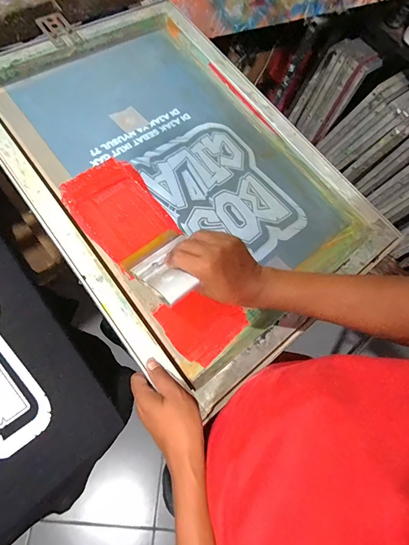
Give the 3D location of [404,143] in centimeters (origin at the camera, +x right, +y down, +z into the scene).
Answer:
(73.4, -47.9, 124.4)

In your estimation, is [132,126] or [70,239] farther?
[132,126]

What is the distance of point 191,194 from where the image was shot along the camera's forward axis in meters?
0.548

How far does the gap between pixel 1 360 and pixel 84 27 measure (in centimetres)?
59.6

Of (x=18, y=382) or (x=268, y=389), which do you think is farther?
(x=18, y=382)

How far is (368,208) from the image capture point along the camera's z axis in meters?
0.575

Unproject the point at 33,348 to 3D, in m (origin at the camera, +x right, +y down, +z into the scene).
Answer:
(-0.223, 0.098, 0.423)

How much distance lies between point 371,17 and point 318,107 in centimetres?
39.5

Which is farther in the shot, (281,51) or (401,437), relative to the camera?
(281,51)

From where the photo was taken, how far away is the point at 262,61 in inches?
58.74

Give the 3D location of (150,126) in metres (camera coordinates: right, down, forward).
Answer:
(-0.097, -0.262, 0.572)

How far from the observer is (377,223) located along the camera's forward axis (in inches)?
22.39

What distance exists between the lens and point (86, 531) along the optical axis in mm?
1116

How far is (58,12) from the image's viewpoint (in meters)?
0.569

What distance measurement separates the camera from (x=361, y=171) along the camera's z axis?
1.417 m

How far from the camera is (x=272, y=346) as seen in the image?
1.520 feet

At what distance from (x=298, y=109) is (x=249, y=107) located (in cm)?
103.4

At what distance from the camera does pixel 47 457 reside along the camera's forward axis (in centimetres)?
39.5

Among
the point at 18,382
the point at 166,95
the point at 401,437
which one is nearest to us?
the point at 401,437

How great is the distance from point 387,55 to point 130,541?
1.900m

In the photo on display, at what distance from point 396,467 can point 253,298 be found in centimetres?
22.7

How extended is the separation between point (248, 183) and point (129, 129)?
22.8cm

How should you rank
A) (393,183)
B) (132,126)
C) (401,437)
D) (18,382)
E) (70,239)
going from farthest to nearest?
(393,183)
(132,126)
(70,239)
(18,382)
(401,437)
